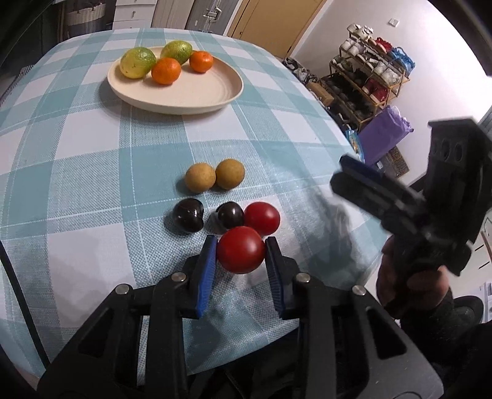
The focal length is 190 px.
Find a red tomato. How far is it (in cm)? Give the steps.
Position in the image: (241, 247)
Edge pixels: (221, 264), (260, 236)
Size in pixels = √((260 - 221)² + (264 - 236)²) = 48 px
True size ≈ 3.0 cm
Depth = focal length × true size / size in pixels = 190 × 3.0 / 48 = 11.9 cm
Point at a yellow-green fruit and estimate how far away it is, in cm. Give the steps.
Position in the image: (229, 172)
Edge pixels: (218, 185), (240, 162)
Size in pixels = √((240 - 218)² + (185 - 162)²) = 32 px
True size ≈ 2.8 cm
Depth = focal length × true size / size in pixels = 190 × 2.8 / 32 = 16.6 cm
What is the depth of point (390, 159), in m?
1.23
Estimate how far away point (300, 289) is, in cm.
7.0
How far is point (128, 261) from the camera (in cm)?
11.5
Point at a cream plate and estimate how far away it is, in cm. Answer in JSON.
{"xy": [195, 93], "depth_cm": 23.3}
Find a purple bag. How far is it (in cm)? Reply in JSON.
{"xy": [388, 128], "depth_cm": 104.3}
